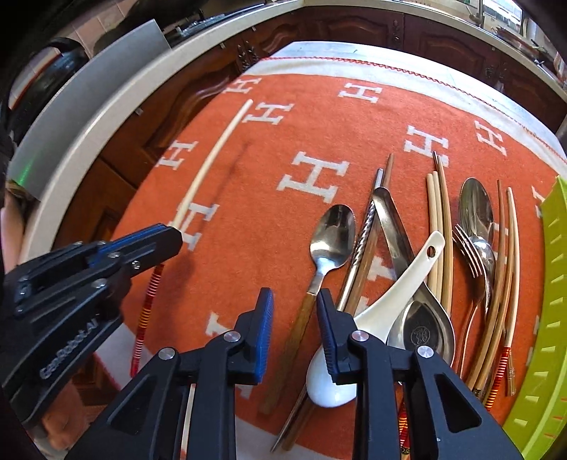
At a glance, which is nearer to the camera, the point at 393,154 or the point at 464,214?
the point at 464,214

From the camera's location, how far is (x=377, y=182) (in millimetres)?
161

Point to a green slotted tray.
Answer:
[549, 283]

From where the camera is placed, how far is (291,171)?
0.180 metres

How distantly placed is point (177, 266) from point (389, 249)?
6.59 inches

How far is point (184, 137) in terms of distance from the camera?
0.235 m

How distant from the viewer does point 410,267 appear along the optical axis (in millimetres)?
119

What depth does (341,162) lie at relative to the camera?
0.175 m

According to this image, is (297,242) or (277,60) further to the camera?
(277,60)

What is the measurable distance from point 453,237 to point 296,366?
14.4cm

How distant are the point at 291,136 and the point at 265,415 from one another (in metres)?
0.241

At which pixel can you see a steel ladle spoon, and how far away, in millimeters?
(421, 325), 110 millimeters

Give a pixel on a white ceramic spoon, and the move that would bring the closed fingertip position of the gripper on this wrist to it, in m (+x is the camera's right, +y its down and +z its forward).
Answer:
(397, 286), offset (0.062, -0.010, -0.011)

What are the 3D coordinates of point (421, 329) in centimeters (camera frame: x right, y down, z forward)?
(7.9, 5.3, 10.9)

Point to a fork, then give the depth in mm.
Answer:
(471, 251), 118 mm

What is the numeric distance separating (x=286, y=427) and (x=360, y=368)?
0.313 feet

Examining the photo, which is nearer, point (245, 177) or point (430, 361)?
point (430, 361)

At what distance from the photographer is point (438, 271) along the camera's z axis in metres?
0.125

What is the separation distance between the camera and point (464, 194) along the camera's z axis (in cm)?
12.3

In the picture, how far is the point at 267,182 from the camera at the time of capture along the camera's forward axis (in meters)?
0.181

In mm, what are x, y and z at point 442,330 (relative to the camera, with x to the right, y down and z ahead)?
(92, 54, 102)
